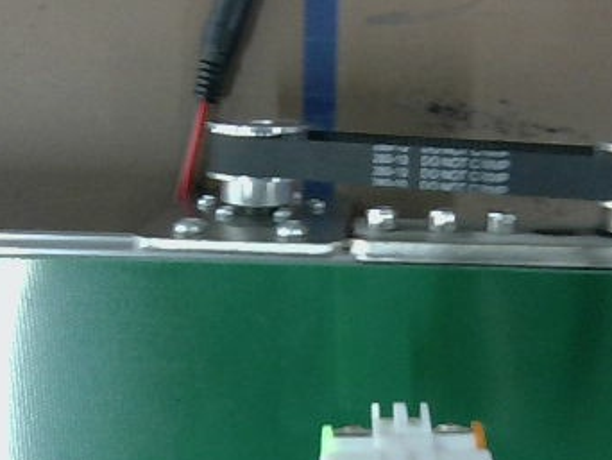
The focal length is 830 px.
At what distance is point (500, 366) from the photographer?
0.192 metres

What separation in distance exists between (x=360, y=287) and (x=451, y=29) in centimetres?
9.3

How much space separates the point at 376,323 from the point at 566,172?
5.5 centimetres

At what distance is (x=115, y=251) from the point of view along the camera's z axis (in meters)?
0.192

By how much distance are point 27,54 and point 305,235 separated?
111mm

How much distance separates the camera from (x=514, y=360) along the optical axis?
19.1 cm

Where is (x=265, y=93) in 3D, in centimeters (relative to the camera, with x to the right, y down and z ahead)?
(-1.2, -4.0, 24.7)

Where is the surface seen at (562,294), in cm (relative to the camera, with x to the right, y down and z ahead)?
(5.9, 1.5, 18.7)

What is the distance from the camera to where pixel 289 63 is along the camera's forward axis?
246 millimetres

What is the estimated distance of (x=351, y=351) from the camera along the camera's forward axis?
194mm

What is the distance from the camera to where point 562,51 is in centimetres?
24.1

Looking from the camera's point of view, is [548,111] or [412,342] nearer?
[412,342]

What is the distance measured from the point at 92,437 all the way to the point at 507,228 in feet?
0.371

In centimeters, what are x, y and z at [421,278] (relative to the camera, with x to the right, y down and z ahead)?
(2.6, 1.1, 18.8)

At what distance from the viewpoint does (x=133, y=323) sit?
196 mm

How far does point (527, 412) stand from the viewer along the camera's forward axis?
194mm

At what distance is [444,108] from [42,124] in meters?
0.120

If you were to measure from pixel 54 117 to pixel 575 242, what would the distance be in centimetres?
15.6

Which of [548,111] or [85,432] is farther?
[548,111]

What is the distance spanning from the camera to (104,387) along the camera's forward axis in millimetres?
200

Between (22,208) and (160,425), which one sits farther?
(22,208)
